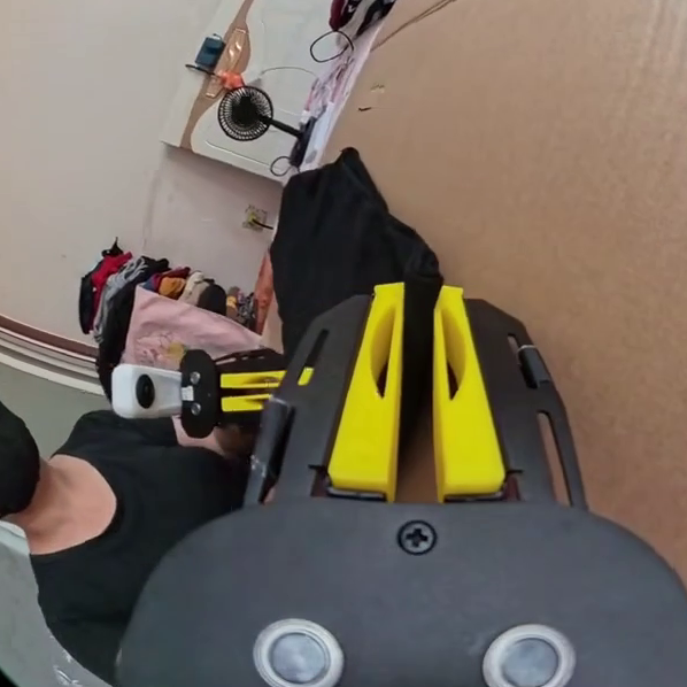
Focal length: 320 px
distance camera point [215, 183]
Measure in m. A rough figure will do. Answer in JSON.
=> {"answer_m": 3.1}
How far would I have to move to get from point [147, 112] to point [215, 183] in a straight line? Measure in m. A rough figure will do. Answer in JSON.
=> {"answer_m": 1.1}
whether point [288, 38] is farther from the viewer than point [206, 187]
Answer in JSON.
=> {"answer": false}
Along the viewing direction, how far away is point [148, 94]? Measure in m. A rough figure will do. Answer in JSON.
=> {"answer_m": 2.4}
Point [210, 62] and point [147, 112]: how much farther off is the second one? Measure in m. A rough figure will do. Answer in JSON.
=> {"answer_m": 0.3}
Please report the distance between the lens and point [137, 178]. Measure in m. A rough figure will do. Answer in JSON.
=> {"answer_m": 2.9}
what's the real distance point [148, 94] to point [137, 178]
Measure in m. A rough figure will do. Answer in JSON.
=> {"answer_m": 0.9}
